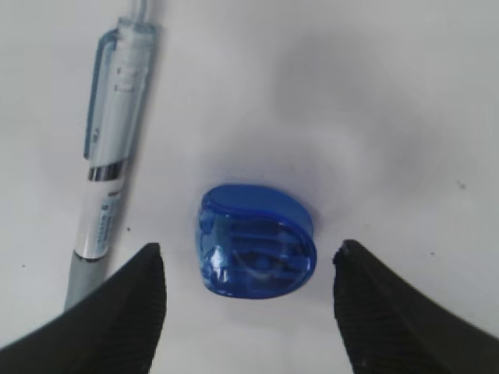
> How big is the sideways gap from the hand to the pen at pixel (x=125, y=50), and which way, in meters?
Taken left-right from the claw, the pen at pixel (x=125, y=50) is located 0.034 meters to the left.
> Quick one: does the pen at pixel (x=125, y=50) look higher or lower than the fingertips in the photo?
In the photo, the pen at pixel (x=125, y=50) appears higher than the fingertips.
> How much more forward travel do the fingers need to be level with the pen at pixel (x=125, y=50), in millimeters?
Looking down the gripper's axis, the fingertips are behind the pen at pixel (x=125, y=50) by 15 millimeters.
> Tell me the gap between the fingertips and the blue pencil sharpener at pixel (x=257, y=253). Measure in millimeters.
The straight-line distance between the gripper tips and the blue pencil sharpener at pixel (x=257, y=253) is 5 millimeters.
